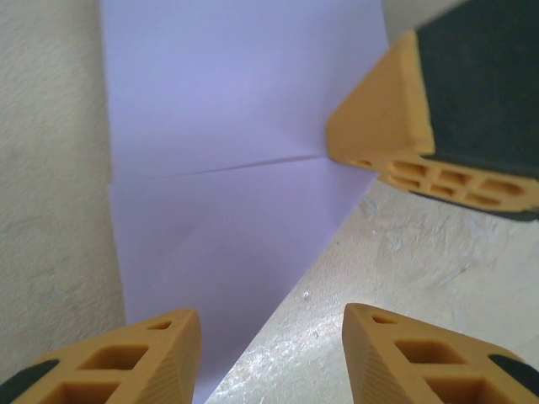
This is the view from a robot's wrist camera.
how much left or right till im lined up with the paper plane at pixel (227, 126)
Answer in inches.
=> 0.6 inches to the left
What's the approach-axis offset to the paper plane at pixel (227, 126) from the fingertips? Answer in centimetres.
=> roughly 5.0 centimetres
